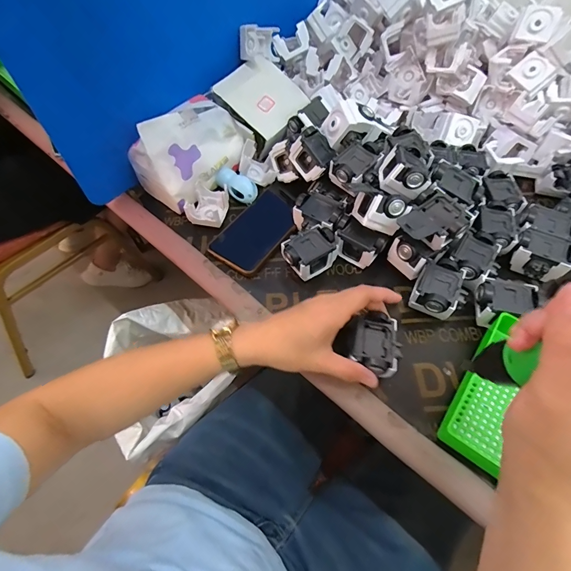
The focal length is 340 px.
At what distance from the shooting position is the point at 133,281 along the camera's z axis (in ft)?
4.130

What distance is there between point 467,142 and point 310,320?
408 millimetres

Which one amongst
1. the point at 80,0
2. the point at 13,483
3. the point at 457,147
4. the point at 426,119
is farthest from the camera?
the point at 426,119

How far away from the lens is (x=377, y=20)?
0.577m

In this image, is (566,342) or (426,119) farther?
(426,119)

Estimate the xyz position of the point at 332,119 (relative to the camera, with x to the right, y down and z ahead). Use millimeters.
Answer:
(62, -219, 449)

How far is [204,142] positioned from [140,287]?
0.947m

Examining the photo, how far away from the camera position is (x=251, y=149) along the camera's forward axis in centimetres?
50.6

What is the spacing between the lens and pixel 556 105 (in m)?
0.510

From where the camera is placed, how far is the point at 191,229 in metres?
0.476

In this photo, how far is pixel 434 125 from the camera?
567mm

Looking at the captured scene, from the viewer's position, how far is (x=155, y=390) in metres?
0.328

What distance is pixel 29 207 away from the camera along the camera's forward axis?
1.051m

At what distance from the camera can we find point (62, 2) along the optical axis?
1.093ft

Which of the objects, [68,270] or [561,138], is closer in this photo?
[561,138]

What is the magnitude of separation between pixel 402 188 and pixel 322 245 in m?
0.112

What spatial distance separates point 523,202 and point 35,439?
0.599m

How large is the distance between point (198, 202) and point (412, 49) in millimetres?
401

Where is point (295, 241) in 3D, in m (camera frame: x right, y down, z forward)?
(0.012, -0.053, 0.410)

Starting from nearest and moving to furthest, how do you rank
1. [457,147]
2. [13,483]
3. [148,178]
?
[13,483], [148,178], [457,147]

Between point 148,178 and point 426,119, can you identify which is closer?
point 148,178

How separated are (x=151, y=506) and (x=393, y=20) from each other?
758 mm

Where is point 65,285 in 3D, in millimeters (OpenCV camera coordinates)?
(-753, -1, 1167)
